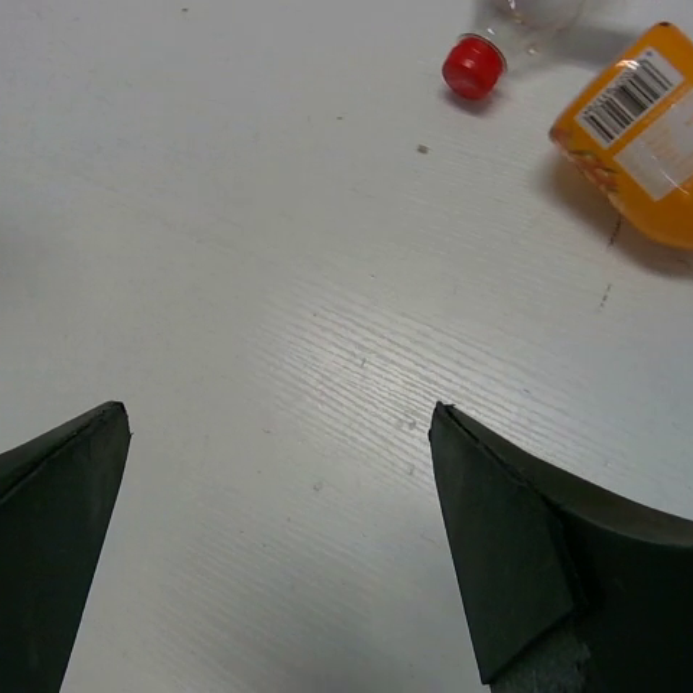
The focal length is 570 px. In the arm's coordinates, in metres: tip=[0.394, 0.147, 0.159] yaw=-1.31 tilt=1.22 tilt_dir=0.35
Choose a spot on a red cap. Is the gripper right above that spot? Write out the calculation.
Red cap: at (472, 68)
Where the gripper would land: (355, 478)
Gap right in the picture ≈ 0.073 m
Gap up in the picture ≈ 0.208 m
Picture right, in the arm's axes = (cos(yaw), sin(yaw)) = (cos(-1.31), sin(-1.31)) = (0.258, -0.966)
Picture up, in the arm's axes = (-sin(yaw), cos(yaw)) = (0.966, 0.258)
Move = gap right × picture right + gap up × picture up = 0.073 × (0.258, -0.966) + 0.208 × (0.966, 0.258) = (0.220, -0.017) m
New position = tip + move = (0.394, 0.147) + (0.220, -0.017) = (0.614, 0.130) m
Distance to move = √(0.220² + (-0.017)²) = 0.221 m
Lined up (within 0.02 m)? 0.221 ≥ 0.02, so no
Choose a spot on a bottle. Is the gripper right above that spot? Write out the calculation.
Bottle: at (511, 29)
Where the gripper would land: (355, 478)
Gap right in the picture ≈ 0.099 m
Gap up in the picture ≈ 0.249 m
Picture right, in the arm's axes = (cos(yaw), sin(yaw)) = (cos(-1.31), sin(-1.31)) = (0.258, -0.966)
Picture up, in the arm's axes = (-sin(yaw), cos(yaw)) = (0.966, 0.258)
Move = gap right × picture right + gap up × picture up = 0.099 × (0.258, -0.966) + 0.249 × (0.966, 0.258) = (0.266, -0.031) m
New position = tip + move = (0.394, 0.147) + (0.266, -0.031) = (0.660, 0.116) m
Distance to move = √(0.266² + (-0.031)²) = 0.268 m
Lined up (within 0.02 m)? 0.268 ≥ 0.02, so no
